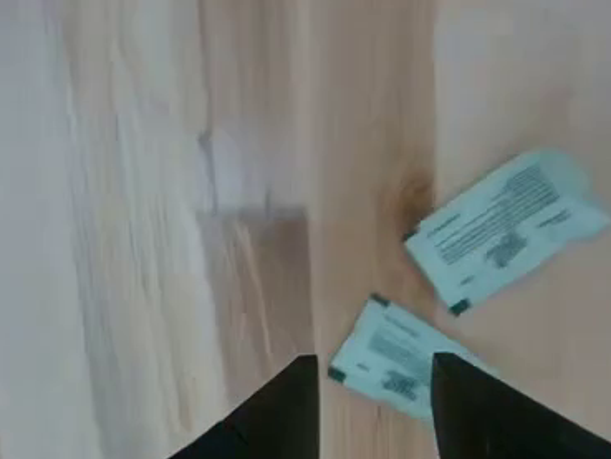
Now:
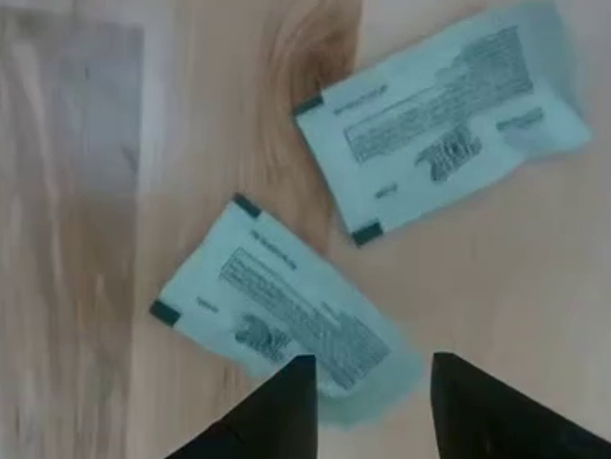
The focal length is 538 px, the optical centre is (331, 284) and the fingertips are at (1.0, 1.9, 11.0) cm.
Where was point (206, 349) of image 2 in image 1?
[365, 396]
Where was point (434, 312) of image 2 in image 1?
[518, 355]
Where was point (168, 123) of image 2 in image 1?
[325, 258]
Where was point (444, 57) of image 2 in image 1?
[494, 189]
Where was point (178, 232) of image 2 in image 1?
[339, 323]
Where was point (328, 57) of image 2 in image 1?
[418, 202]
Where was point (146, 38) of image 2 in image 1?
[308, 211]
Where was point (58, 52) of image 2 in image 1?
[260, 229]
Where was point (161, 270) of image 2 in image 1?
[331, 348]
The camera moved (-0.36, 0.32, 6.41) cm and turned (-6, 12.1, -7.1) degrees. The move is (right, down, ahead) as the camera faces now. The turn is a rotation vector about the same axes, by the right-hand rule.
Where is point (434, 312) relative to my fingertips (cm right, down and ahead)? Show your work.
In image 1: (518, 355)
Lens distortion: small
Without the rotation = (518, 355) rotated by (6, -12.1, 7.1) degrees = (391, 311)
Disparity in x = 391 - 434 = -43 px
Pixels from centre = 391 - 331 = 60 px
Depth = (focal length × move right - pixels from centre × move ahead) / disparity = (538 × (-0.36) - 60 × 6.41) / (-43) = (-193.68 - 384.6) / (-43) = -578.28 / (-43) = 13.4 cm
Right of the camera = (x - centre x) × depth / focal length = (434 - 331) × 13.4 / 538 = 2.6 cm
Down from the camera = (y - centre y) × depth / focal length = (312 - 284) × 13.4 / 538 = 0.7 cm
From the fingertips = (right, down, depth) - fingertips = (2.6, 0.7, 13.4) - (1.0, 1.9, 11.0) = (1.6, -1.2, 2.4) cm
Is that point where the fingertips would close? no
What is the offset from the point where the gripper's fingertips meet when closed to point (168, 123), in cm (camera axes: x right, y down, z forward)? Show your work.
In image 1: (325, 258)
Lens distortion: small
Without the rotation = (325, 258) rotated by (6, -12.1, 7.1) degrees = (216, 192)
Disparity in y = 192 - 123 = 69 px
Pixels from centre = 192 - 284 = -92 px
Depth = (focal length × move down - pixels from centre × move ahead) / disparity = (538 × 0.32 - (-92) × 6.41) / 69 = (172.16 - (-589.72)) / 69 = 761.88 / 69 = 11.0 cm
Right of the camera = (x - centre x) × depth / focal length = (168 - 331) × 11.0 / 538 = -3.3 cm
Down from the camera = (y - centre y) × depth / focal length = (123 - 284) × 11.0 / 538 = -3.3 cm
From the fingertips = (right, down, depth) - fingertips = (-3.3, -3.3, 11.0) - (1.0, 1.9, 11.0) = (-4.3, -5.2, 0.0) cm
Is that point where the fingertips would close? no
